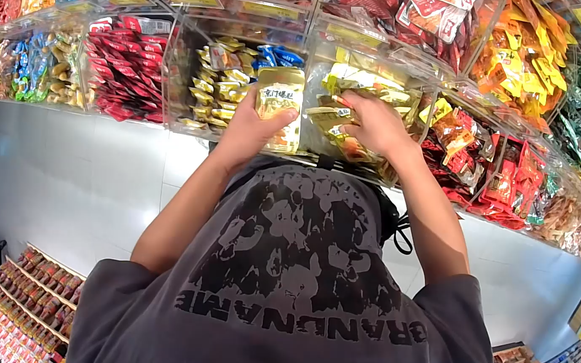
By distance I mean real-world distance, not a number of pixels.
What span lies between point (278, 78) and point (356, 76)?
0.234m

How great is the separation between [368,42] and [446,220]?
28.8cm

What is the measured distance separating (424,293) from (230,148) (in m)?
0.337

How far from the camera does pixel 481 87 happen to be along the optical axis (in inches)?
11.78

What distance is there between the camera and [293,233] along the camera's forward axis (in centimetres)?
29.8

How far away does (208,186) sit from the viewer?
347 millimetres

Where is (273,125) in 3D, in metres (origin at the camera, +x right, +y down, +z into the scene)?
(-0.025, -0.080, 0.363)

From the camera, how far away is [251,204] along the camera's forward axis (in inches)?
12.63

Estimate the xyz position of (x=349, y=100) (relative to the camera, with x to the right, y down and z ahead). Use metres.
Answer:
(0.102, -0.139, 0.419)

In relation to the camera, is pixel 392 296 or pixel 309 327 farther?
pixel 392 296

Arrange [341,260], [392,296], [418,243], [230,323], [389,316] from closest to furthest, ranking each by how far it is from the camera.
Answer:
[230,323] → [389,316] → [392,296] → [341,260] → [418,243]

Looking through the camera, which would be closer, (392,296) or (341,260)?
(392,296)

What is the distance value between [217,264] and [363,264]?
153 mm

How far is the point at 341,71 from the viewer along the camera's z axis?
49.9 centimetres

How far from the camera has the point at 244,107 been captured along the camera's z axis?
1.180 feet

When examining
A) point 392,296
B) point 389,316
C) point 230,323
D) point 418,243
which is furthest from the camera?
point 418,243

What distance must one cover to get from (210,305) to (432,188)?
33.5cm

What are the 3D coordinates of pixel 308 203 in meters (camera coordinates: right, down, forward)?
(0.026, 0.031, 0.356)

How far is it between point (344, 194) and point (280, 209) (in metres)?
0.146

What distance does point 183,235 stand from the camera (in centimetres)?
33.2

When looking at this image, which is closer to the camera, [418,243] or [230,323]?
[230,323]

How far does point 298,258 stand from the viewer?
0.264 m

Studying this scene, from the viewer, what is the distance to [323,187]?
1.291 feet
